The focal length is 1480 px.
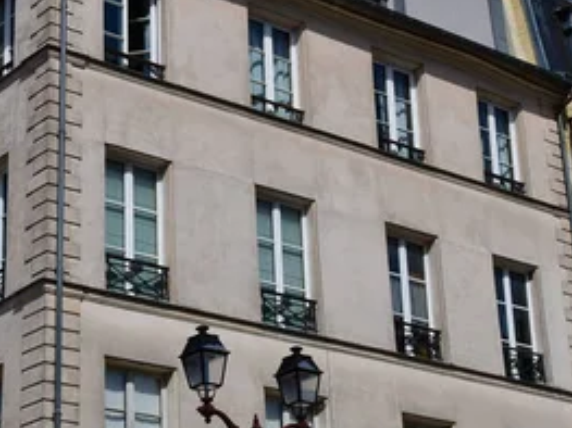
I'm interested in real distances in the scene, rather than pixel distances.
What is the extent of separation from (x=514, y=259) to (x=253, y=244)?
4328 mm

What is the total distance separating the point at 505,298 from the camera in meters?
18.6

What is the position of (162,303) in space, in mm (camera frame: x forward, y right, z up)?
(14820, -1243, -896)

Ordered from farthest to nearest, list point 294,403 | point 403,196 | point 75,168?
point 403,196 → point 75,168 → point 294,403

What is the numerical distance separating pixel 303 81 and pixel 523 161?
3847 mm

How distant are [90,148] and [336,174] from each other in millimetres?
3398

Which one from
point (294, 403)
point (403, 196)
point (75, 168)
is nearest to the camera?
point (294, 403)

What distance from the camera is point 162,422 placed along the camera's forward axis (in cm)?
1451

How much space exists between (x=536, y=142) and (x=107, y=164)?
709cm

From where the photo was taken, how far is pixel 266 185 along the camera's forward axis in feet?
53.6

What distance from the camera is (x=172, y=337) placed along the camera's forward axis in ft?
48.5

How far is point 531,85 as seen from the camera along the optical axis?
794 inches

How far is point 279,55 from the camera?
690 inches

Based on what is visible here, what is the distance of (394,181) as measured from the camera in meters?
17.8

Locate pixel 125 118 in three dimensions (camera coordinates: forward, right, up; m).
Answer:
(15.36, -1.68, 1.00)

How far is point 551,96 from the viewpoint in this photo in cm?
2039

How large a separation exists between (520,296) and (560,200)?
166 centimetres

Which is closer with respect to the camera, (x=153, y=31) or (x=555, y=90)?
(x=153, y=31)

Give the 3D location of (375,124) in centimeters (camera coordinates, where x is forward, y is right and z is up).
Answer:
(1786, 106, 107)

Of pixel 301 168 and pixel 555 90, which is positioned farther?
pixel 555 90

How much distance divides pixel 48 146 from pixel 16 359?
215 centimetres

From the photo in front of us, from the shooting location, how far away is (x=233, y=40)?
55.1ft
